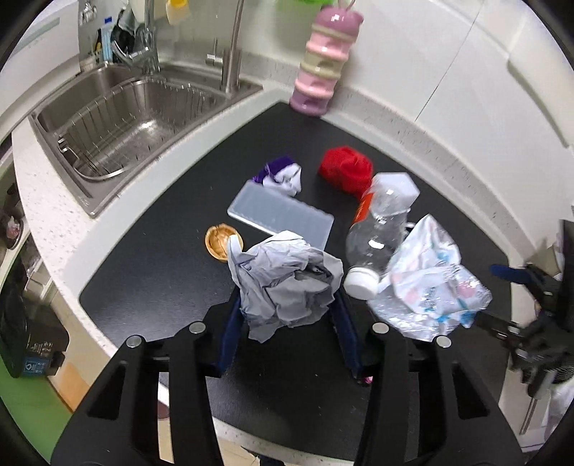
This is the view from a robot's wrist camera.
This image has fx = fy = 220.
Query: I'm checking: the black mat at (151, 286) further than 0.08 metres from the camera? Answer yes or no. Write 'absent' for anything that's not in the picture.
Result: Yes.
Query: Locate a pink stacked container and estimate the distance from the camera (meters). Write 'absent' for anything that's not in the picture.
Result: (323, 68), 0.287 metres
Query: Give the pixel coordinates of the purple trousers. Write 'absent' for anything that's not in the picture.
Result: absent
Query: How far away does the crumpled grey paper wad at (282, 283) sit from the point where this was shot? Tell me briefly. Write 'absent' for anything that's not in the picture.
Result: The depth is 0.106 metres.
